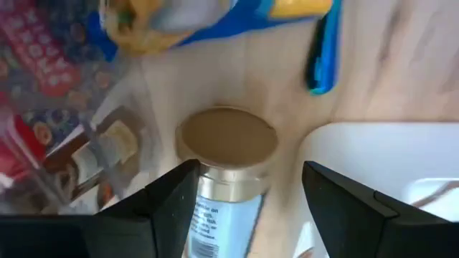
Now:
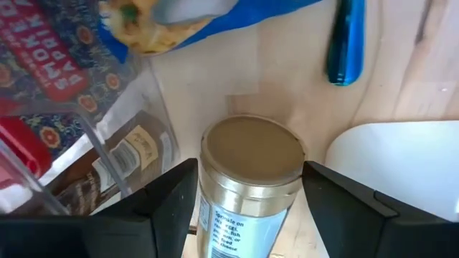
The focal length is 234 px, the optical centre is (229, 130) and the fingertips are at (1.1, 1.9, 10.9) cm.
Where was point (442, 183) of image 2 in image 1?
[402, 176]
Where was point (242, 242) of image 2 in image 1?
[219, 230]
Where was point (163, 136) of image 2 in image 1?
[144, 130]
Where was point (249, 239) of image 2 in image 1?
[225, 226]
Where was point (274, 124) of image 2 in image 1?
[251, 114]
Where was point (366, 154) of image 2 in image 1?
[337, 149]
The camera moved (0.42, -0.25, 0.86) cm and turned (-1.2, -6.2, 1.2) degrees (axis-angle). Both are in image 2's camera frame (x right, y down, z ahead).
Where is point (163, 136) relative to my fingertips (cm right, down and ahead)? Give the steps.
Same point in image 1: (144, 130)
Lens distortion: small, but the shift is too small to rely on once the turn is undone
Depth ~ 14.7 cm
Right of the camera = (x - centre x) * depth / focal length = (163 - 229) * 14.7 / 234 = -4.1 cm
Down from the camera = (y - centre y) * depth / focal length = (136 - 130) * 14.7 / 234 = 0.4 cm
From the fingertips = (right, down, depth) - fingertips = (-4.1, 0.4, 14.7) - (1.1, 1.9, 10.9) = (-5.2, -1.5, 3.8) cm
Would the fingertips close on that exact spot? no
